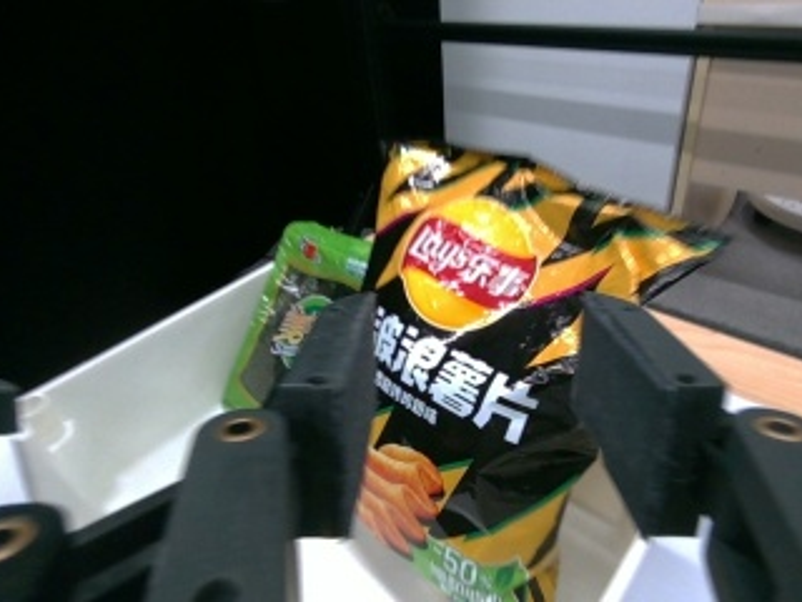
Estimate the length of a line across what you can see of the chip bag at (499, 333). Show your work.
Physical size ≈ 17.8 cm
Edge pixels: (408, 559), (563, 178)
Size in the image = √((563 − 408)² + (559 − 178)²) = 411 px
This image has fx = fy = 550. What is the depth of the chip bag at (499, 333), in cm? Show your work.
Distance from the camera = focal length × physical size / size in the image = 550 × 17.8 / 411 = 23.8 cm
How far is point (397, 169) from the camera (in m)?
0.263
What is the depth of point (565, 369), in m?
0.197
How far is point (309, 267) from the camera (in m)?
0.354
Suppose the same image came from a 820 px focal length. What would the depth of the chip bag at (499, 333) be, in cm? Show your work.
Distance from the camera = focal length × physical size / size in the image = 820 × 17.8 / 411 = 35.5 cm
